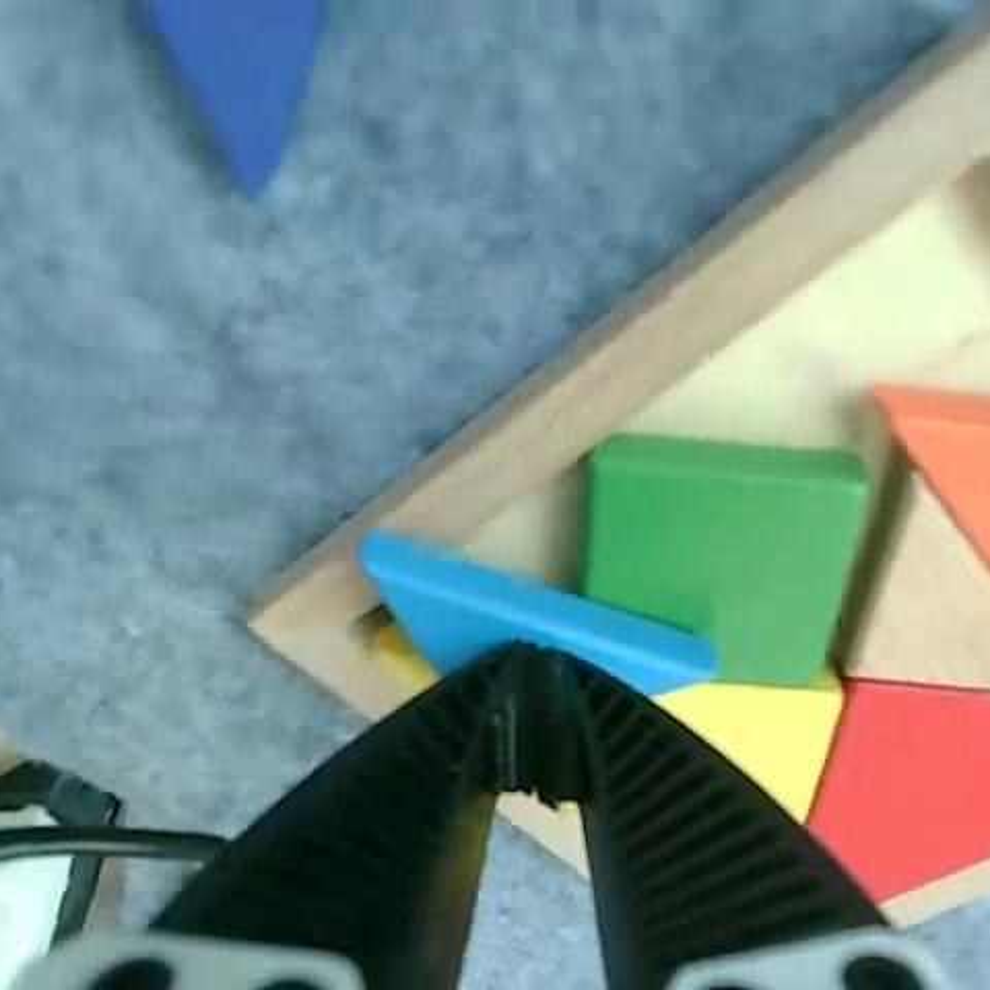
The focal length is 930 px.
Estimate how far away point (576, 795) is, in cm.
10.6
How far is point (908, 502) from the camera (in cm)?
11.5
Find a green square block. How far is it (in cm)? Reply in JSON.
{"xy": [722, 541], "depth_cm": 11.8}
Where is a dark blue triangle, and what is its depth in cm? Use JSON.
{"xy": [244, 52], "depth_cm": 8.8}
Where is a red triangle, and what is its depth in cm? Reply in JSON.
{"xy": [941, 778], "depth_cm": 14.2}
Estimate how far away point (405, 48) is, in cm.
9.7
